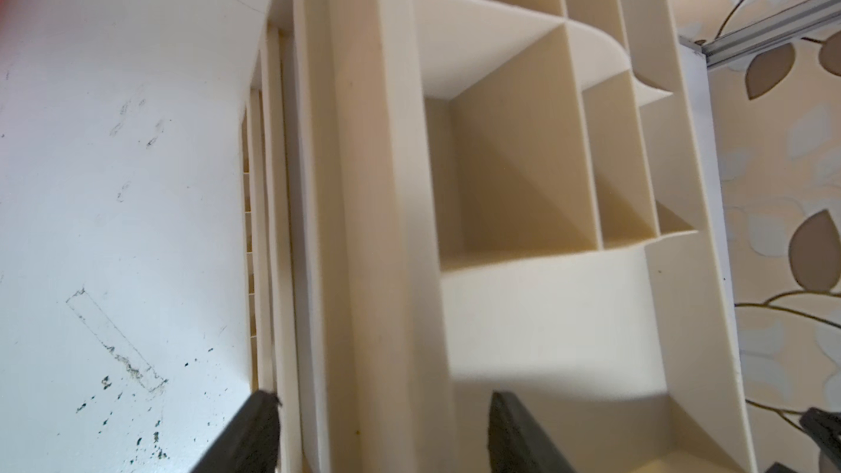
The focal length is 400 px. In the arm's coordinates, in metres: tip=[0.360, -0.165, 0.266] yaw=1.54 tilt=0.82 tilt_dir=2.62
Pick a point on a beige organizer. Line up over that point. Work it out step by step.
Beige organizer: pixel (420, 126)
Going straight down, the gripper lands at: (384, 412)
Error right in the image ≈ -0.006 m, ignoring height (the point only appears right of the landing spot because of the viewpoint)
Error up in the image ≈ 0.058 m
Image right, in the arm's axes = (cos(yaw), sin(yaw)) = (cos(1.54), sin(1.54)) = (0.031, 1.000)
Image up, in the arm's axes = (-sin(yaw), cos(yaw)) = (-1.000, 0.031)
Move = error right × image right + error up × image up = -0.006 × (0.031, 1.000) + 0.058 × (-1.000, 0.031) = (-0.058, -0.004) m
New position = tip + move = (0.360, -0.165) + (-0.058, -0.004) = (0.302, -0.169) m
Distance to move = √((-0.058)² + (-0.004)²) = 0.058 m
Lined up before moving (within 0.02 m)? 0.058 ≥ 0.02, so no
